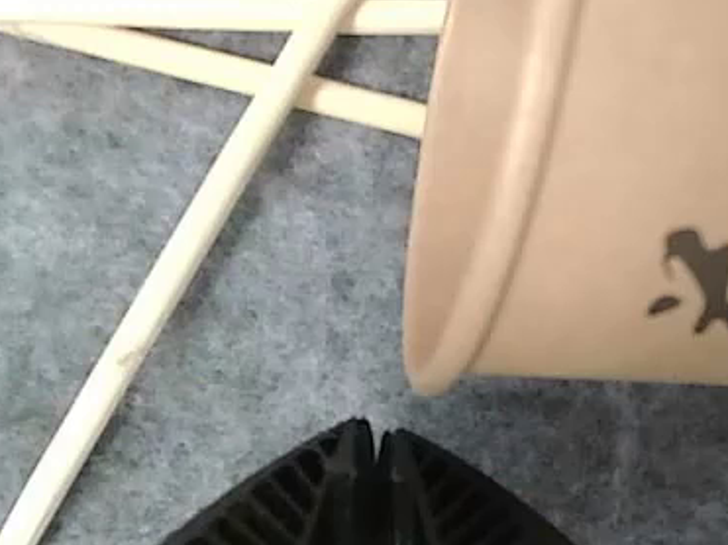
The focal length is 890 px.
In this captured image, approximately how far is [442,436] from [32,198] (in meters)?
0.077

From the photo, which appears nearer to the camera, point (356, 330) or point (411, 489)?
point (411, 489)

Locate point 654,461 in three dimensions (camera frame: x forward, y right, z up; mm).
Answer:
(133, 44, -29)

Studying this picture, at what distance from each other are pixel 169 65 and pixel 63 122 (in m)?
0.020

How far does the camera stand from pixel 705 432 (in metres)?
0.132

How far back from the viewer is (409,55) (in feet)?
0.475

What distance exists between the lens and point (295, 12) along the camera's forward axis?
0.472 feet

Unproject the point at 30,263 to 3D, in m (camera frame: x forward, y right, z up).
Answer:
(0.148, -0.054, 0.001)

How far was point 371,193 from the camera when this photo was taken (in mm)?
144

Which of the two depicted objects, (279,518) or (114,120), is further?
(114,120)

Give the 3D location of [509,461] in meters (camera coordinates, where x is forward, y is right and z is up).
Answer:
(0.137, 0.023, -0.029)

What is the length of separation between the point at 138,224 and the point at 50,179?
1.7cm

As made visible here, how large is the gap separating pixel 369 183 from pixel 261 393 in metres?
0.038

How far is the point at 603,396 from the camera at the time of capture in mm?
136

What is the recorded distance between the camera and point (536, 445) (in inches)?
5.36

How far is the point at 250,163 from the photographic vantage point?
5.51 inches

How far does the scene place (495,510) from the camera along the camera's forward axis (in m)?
0.107

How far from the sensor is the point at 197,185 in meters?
0.147

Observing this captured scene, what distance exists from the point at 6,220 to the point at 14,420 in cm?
3.2

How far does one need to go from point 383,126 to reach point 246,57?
0.026 meters
